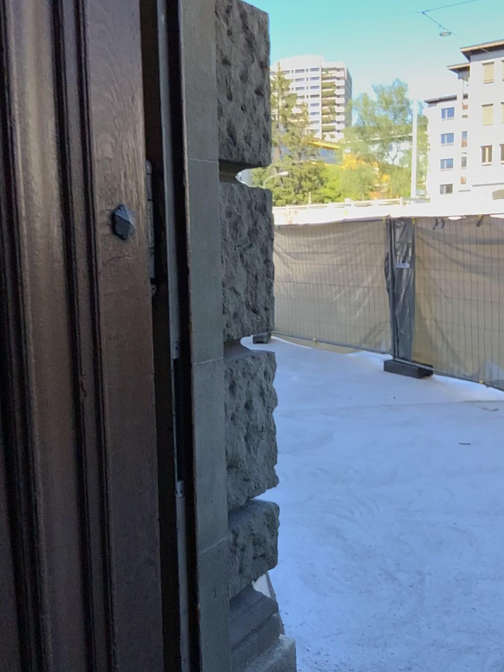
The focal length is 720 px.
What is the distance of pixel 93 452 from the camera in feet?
4.10

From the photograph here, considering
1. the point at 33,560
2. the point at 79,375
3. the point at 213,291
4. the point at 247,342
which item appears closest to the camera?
the point at 33,560

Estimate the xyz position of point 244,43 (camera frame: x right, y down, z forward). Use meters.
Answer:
(-0.02, -0.83, 2.06)

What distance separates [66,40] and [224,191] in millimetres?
924

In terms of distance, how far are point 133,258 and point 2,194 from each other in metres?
0.31

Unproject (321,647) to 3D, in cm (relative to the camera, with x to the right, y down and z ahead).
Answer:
(25, 112, 258)

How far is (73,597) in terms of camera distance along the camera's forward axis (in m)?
1.22

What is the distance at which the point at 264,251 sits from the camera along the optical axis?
2205 millimetres

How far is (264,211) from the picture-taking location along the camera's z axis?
87.0 inches

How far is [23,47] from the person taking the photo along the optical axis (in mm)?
1052

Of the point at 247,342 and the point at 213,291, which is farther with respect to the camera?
the point at 247,342

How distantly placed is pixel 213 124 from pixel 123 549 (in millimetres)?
1161

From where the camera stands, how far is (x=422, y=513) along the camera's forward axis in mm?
4108

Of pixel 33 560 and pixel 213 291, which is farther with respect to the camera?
pixel 213 291

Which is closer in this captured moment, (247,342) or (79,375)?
(79,375)

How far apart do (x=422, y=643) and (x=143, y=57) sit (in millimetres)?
2249

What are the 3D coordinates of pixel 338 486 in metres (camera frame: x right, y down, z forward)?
(0.56, 0.98, 4.68)

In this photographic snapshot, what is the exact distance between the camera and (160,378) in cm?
142

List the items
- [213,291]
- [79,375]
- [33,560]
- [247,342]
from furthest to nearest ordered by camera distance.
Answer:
[247,342], [213,291], [79,375], [33,560]

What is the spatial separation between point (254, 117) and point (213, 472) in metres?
1.00

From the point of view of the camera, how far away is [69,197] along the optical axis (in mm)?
1177

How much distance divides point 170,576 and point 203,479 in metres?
0.37

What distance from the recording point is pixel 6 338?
1.06 metres
